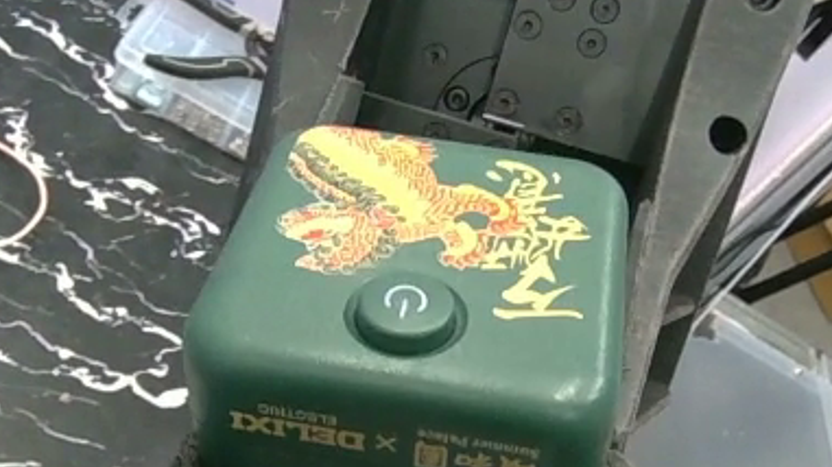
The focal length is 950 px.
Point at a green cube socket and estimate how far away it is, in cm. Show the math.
Position in the image: (407, 315)
Endpoints: (186, 340), (615, 411)
Span in the image = sqrt((615 - 186)^2 + (411 - 340)^2) = 435 px
Physical span: about 5.4 cm
Distance from the camera = focal length * physical span / span in the image = 950 * 5.4 / 435 = 11.8 cm
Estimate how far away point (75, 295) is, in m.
0.60
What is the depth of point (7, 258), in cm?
59.6
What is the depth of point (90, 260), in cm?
62.8
